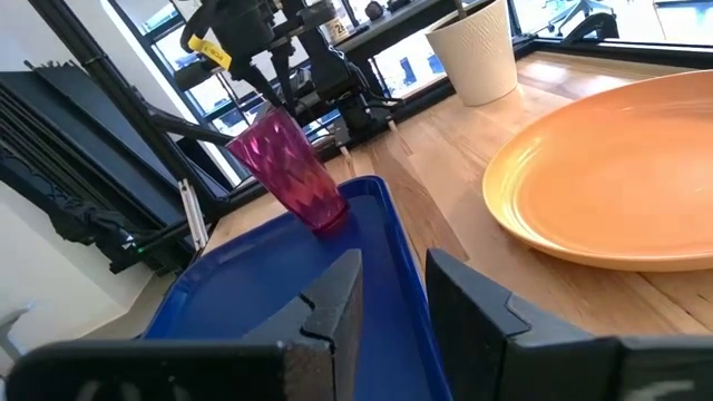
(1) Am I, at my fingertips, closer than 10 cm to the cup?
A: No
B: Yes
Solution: A
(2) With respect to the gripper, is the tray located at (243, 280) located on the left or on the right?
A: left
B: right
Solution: A
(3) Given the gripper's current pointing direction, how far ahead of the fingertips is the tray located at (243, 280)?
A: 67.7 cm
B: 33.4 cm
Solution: B
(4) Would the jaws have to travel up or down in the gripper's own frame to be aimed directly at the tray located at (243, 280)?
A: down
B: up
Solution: A
